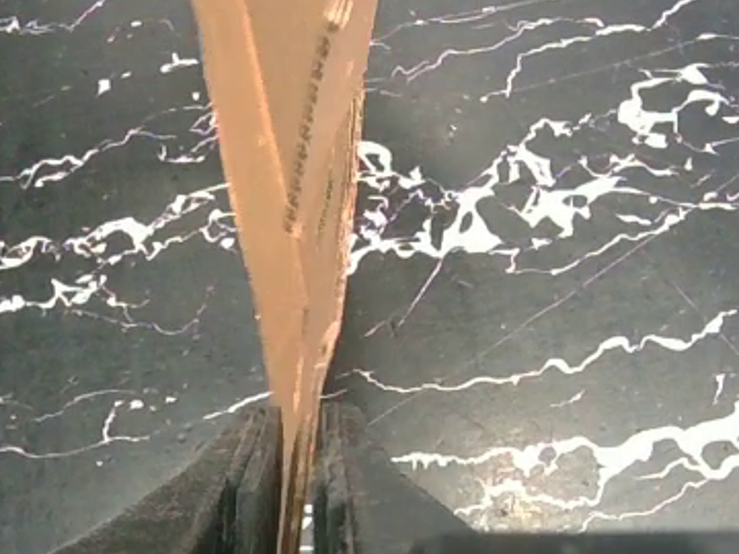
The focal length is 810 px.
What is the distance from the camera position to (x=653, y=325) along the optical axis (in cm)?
29.8

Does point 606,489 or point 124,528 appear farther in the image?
point 606,489

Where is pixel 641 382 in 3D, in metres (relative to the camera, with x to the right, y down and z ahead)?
(0.097, 0.038, 0.290)

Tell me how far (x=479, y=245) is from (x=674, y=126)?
0.302 feet

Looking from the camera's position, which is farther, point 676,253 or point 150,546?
point 676,253

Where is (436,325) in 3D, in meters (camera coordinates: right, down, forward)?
(0.025, 0.018, 0.304)

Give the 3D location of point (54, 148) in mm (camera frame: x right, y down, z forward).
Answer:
(-136, -55, 347)

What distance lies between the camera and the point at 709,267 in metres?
0.304

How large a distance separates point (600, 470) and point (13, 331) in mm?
231

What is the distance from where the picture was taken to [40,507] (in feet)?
0.951

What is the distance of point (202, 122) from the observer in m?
0.346

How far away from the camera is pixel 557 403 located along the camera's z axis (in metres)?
0.290

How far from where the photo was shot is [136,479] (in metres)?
0.291

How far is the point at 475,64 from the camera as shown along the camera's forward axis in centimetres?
34.5

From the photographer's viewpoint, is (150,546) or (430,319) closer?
(150,546)

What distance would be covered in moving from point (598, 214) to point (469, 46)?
92mm

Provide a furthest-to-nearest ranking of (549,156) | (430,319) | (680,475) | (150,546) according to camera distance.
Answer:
(549,156) > (430,319) > (680,475) > (150,546)

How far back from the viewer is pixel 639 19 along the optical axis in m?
0.346

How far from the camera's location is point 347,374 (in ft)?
0.984

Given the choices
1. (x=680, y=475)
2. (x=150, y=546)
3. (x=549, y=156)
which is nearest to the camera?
(x=150, y=546)

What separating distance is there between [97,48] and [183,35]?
4.0 centimetres

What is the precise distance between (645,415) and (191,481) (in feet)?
0.717

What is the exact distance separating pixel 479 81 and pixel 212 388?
0.545 feet
